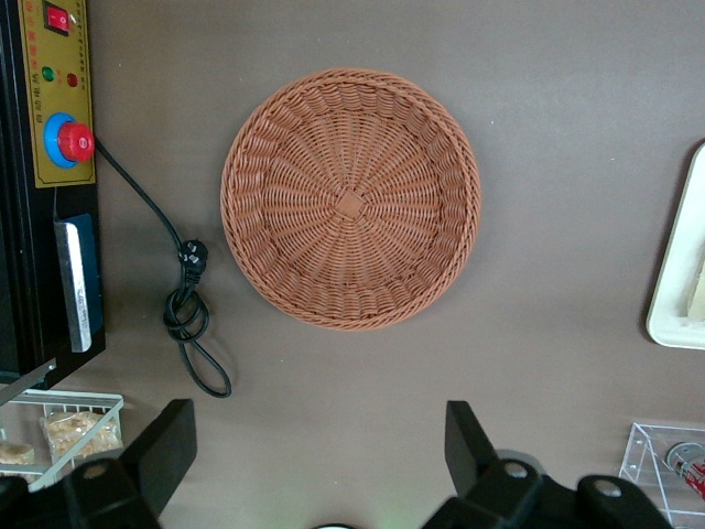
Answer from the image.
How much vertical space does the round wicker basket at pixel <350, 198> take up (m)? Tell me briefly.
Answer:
It's 0.058 m tall.
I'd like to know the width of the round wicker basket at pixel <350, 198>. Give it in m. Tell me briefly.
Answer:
The round wicker basket at pixel <350, 198>: about 0.290 m.
